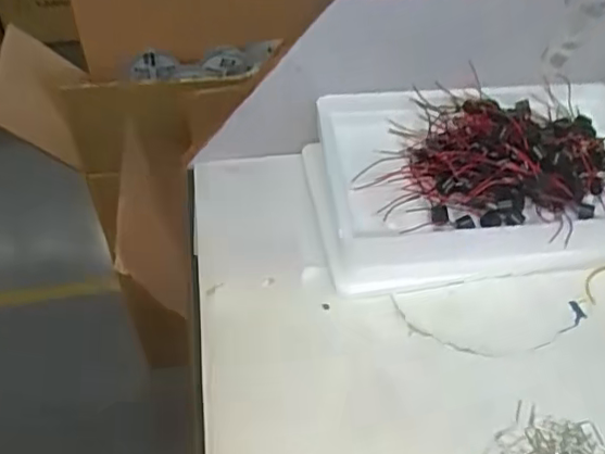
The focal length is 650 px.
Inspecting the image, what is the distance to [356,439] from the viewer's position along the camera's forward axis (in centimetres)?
35.5

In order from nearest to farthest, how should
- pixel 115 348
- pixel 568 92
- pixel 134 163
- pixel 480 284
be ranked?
pixel 480 284 → pixel 568 92 → pixel 134 163 → pixel 115 348

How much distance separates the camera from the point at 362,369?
1.269 feet

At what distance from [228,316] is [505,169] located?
0.676 feet

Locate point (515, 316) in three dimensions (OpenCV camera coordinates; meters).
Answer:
(0.138, 0.058, 0.411)

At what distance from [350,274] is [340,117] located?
15.0 centimetres

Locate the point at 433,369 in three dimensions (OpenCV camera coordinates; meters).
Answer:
(0.079, 0.086, 0.385)

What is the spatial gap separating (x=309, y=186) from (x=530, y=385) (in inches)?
9.99

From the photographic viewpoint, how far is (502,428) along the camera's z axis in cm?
35.7

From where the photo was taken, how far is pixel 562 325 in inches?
15.97

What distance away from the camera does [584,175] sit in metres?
0.452

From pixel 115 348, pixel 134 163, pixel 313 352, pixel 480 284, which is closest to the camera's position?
pixel 313 352

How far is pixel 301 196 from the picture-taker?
55.0 centimetres

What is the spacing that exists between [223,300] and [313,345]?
0.074 metres

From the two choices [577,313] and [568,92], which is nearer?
[577,313]

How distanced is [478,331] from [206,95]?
59.2 centimetres

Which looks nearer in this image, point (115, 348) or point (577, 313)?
point (577, 313)

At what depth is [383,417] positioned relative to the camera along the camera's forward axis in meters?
0.364

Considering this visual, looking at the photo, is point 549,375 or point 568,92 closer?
point 549,375

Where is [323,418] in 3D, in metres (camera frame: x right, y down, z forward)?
(0.012, 0.108, 0.364)

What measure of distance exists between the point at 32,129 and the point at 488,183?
79.5cm

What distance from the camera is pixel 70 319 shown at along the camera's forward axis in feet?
3.979

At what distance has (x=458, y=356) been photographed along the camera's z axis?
1.288 feet
